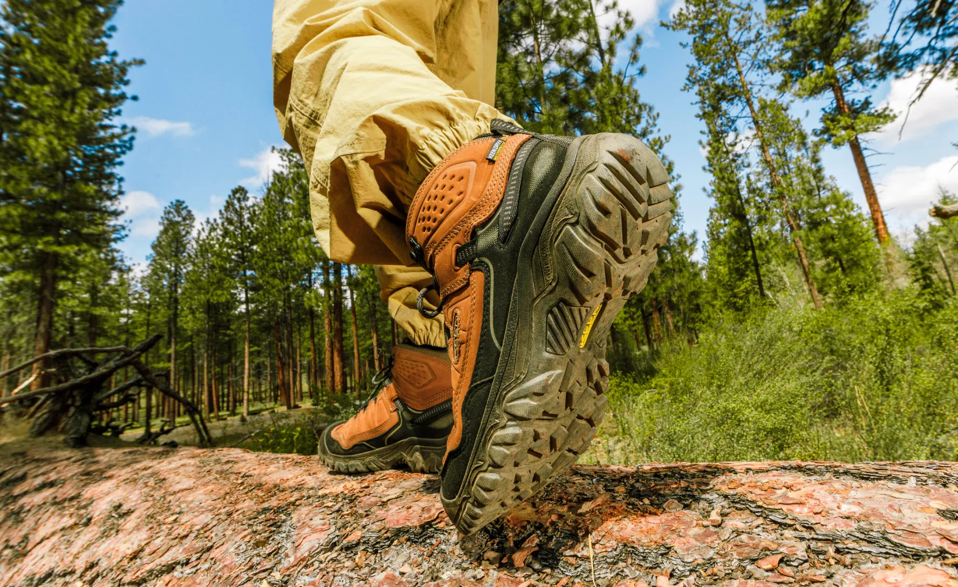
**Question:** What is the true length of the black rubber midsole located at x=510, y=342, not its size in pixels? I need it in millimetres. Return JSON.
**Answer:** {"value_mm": 265}

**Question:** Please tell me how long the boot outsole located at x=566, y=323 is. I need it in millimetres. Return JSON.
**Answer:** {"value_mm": 276}

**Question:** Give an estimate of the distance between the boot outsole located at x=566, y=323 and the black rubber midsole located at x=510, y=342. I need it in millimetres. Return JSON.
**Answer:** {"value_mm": 40}

